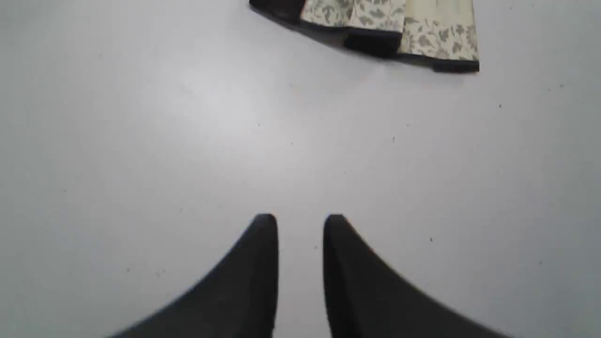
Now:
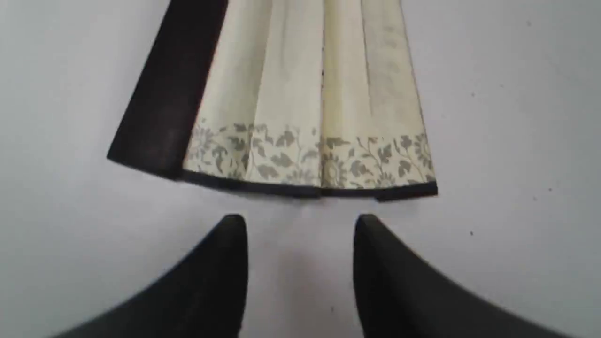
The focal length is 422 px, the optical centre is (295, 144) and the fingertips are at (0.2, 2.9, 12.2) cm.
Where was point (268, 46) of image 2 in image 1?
out of view
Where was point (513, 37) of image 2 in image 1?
out of view
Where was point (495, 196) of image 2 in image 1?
[521, 81]
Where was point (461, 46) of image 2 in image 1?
out of view
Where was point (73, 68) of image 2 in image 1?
out of view
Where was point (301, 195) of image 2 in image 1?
[380, 51]
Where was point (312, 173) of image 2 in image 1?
[398, 23]
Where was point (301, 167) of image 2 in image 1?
[391, 19]
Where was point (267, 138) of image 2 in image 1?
out of view
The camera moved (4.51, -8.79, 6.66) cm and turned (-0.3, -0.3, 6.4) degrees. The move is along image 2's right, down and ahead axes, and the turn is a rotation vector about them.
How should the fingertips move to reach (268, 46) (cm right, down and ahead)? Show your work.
Same point in image 1: out of view, so can't triangulate
Depth by eye ~ 20.6 cm
Right of the camera = (x - centre x) * depth / focal length = (268 - 295) * 20.6 / 422 = -1.3 cm
Down from the camera = (y - centre y) * depth / focal length = (46 - 144) * 20.6 / 422 = -4.8 cm
Offset = (right, down, depth) - fingertips = (-1.3, -4.8, 20.6) - (0.2, 2.9, 12.2) = (-1.5, -7.7, 8.4) cm
Would the fingertips close on that exact spot? no
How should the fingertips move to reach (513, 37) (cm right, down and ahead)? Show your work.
Same point in image 1: out of view, so can't triangulate
Depth by eye ~ 23.6 cm
Right of the camera = (x - centre x) * depth / focal length = (513 - 295) * 23.6 / 422 = 12.2 cm
Down from the camera = (y - centre y) * depth / focal length = (37 - 144) * 23.6 / 422 = -6.0 cm
Offset = (right, down, depth) - fingertips = (12.2, -6.0, 23.6) - (0.2, 2.9, 12.2) = (12.0, -8.9, 11.4) cm
Would the fingertips close on that exact spot? no
